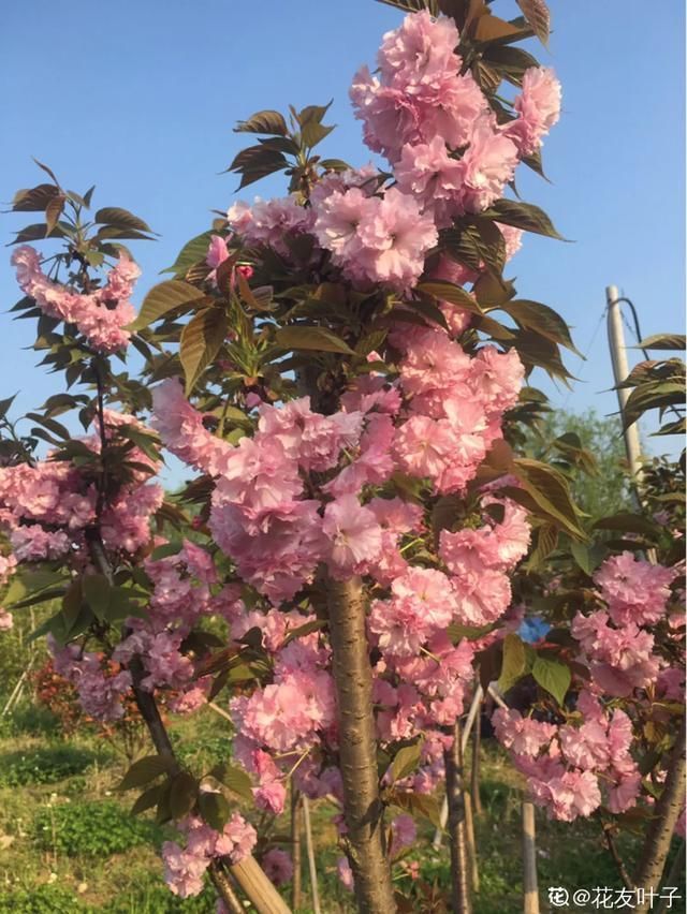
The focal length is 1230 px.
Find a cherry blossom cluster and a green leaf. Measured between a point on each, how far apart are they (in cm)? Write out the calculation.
Cherry blossom cluster: at (419, 156), depth ≈ 121.8 cm
Green leaf: at (202, 342), depth ≈ 121.8 cm
Offset in the image plane ≈ 28.4 cm
Depth offset = 121.8 - 121.8 = 0.0 cm
Straight-line distance = sqrt(offset in the image plane^2 + depth offset^2) = sqrt(28.4^2 + 0.0^2) = 28.4 cm
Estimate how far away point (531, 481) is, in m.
1.303
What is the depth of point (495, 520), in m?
1.359
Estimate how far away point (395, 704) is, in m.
1.409
